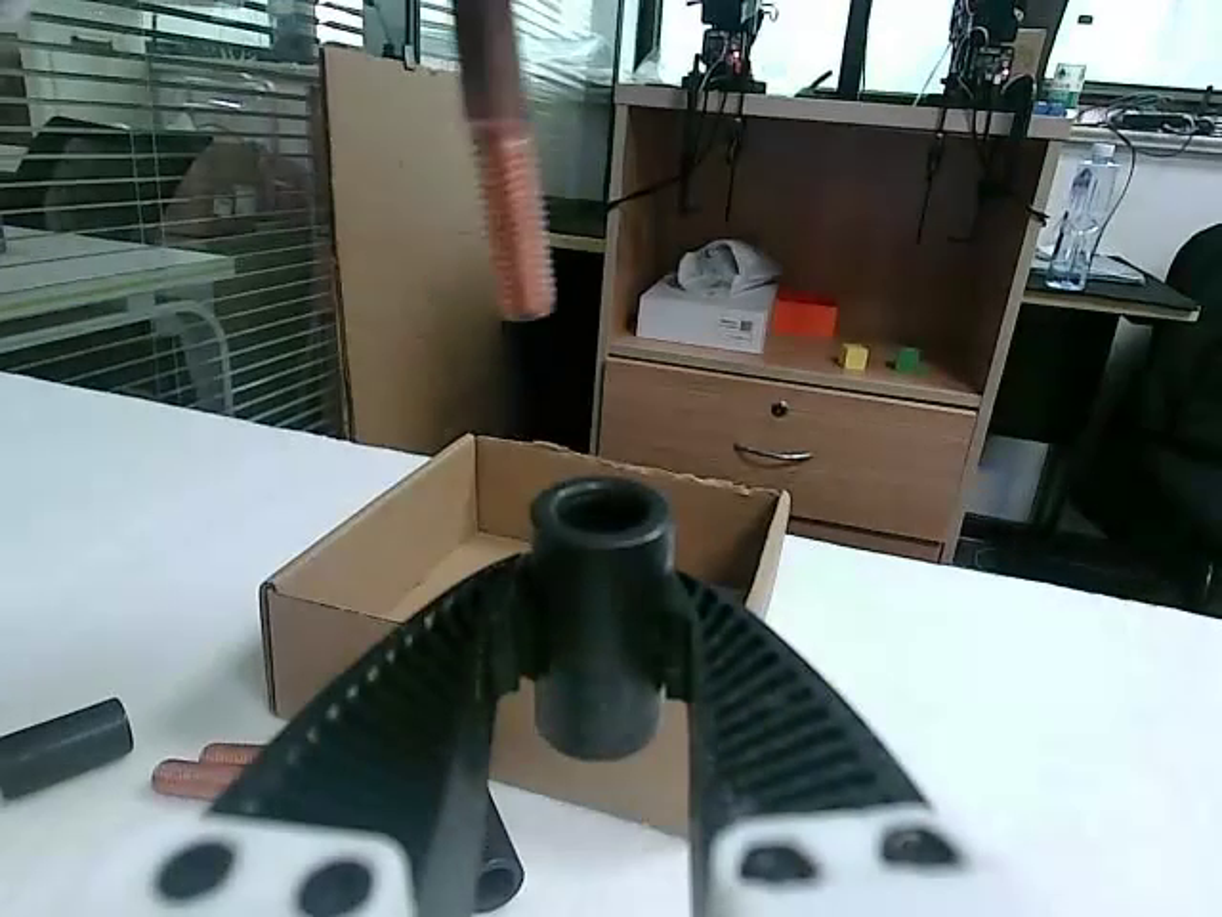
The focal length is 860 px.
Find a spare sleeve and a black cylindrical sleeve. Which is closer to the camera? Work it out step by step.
Spare sleeve: at (58, 747), depth ≈ 25.5 cm
Black cylindrical sleeve: at (602, 591), depth ≈ 11.8 cm
Depths: 11.8 < 25.5
Answer: black cylindrical sleeve
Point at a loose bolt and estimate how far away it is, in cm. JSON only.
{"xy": [201, 774], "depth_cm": 25.8}
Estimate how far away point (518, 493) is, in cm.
42.1
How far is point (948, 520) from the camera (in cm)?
122.3
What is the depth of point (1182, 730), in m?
0.34
